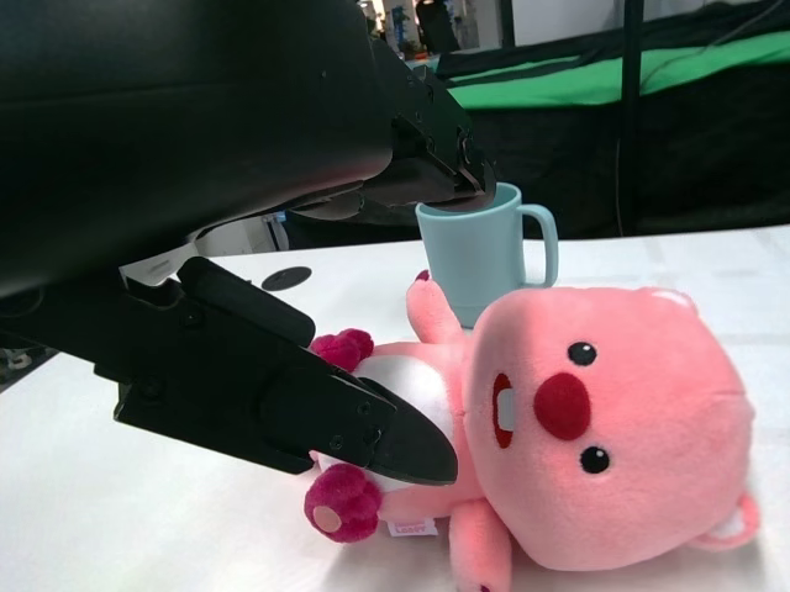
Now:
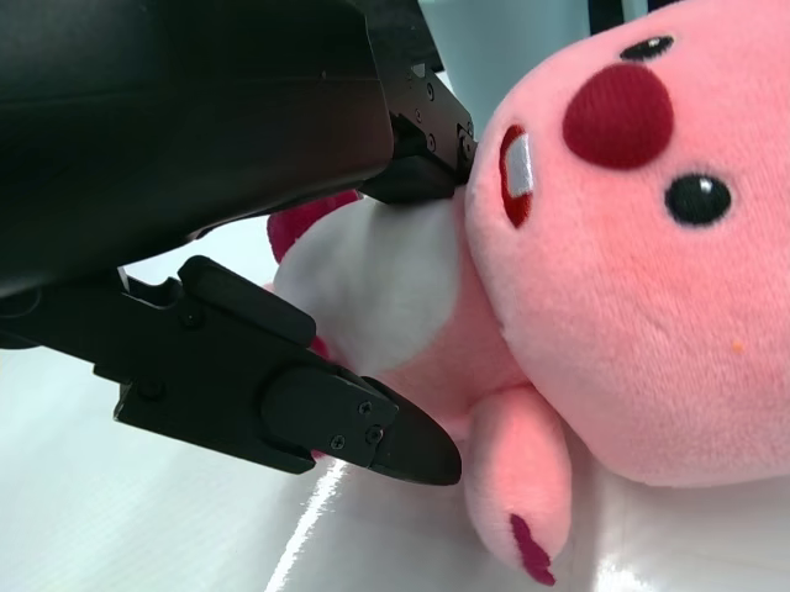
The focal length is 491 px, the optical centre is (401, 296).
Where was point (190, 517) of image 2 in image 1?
[234, 566]
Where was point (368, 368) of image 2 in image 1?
hidden
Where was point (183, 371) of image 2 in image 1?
on the gripper
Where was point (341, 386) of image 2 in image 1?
on the gripper
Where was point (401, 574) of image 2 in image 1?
out of view
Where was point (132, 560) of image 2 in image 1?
out of view
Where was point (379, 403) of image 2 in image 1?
on the gripper
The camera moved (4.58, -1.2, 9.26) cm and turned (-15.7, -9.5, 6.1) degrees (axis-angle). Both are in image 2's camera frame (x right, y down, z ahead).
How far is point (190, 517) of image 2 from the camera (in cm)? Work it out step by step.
Match in image 1: (234, 566)
Lens distortion: small
Without the rotation = (234, 566) rotated by (15.7, 9.5, -6.1) degrees = (352, 414)
Parallax in x = 352 − 190 = 162 px
Pixels from centre = 352 − 401 = -49 px
Depth = (focal length × move right − pixels from centre × move ahead) ÷ parallax = (491 × 4.58 − (-49) × 9.26) ÷ 162 = (2248.78 − (-453.74)) ÷ 162 = 2702.52 ÷ 162 = 16.7 cm
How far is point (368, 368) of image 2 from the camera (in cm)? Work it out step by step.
Match in image 1: hidden, so can't triangulate
Depth ≈ 12.7 cm
